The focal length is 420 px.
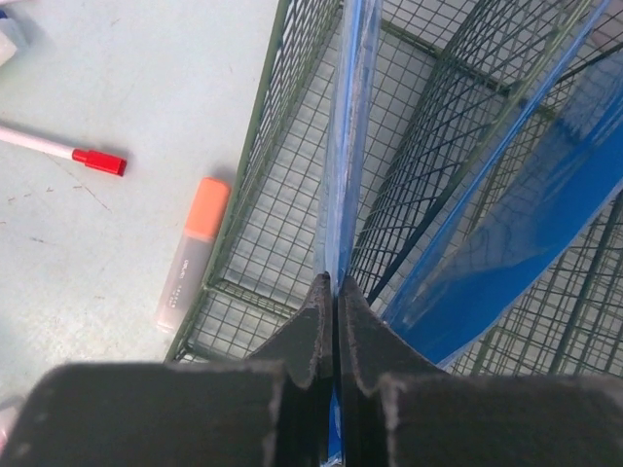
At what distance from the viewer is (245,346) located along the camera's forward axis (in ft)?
1.076

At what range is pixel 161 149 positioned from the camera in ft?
1.071

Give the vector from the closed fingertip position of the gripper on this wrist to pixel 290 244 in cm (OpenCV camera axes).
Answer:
(-2.5, -0.8, 18.1)

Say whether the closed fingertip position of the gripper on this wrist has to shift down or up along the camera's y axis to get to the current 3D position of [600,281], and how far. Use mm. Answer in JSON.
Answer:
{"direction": "down", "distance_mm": 26}

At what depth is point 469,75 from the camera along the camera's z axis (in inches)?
13.29

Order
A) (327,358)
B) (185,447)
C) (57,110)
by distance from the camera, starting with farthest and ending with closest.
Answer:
(57,110) > (327,358) > (185,447)

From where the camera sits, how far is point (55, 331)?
12.62 inches

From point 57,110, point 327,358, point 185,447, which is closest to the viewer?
point 185,447

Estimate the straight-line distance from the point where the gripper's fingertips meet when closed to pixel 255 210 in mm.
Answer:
190

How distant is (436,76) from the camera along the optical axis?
33.8cm

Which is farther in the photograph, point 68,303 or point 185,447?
point 68,303

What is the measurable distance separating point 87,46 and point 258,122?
0.223 m

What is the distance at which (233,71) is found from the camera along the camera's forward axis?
1.085ft

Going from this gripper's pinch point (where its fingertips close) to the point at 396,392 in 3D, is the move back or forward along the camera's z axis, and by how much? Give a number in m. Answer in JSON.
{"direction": "back", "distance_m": 0.116}

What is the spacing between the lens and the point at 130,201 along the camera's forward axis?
325 mm

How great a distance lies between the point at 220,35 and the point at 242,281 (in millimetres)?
192

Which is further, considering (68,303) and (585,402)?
(68,303)

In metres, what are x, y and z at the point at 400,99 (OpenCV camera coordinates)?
(0.073, -0.109, 0.338)

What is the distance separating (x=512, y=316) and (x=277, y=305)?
200 millimetres

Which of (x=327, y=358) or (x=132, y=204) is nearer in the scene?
(x=327, y=358)

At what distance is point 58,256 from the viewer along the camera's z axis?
32.1 cm

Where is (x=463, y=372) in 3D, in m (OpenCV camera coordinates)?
(0.128, 0.116, 0.343)

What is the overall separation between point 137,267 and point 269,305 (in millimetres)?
103

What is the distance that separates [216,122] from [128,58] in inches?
3.12

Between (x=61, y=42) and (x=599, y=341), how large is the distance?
0.502 meters

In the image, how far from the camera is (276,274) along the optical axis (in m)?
0.329

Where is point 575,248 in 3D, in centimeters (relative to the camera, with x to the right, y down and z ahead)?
(23.1, 1.3, 34.9)
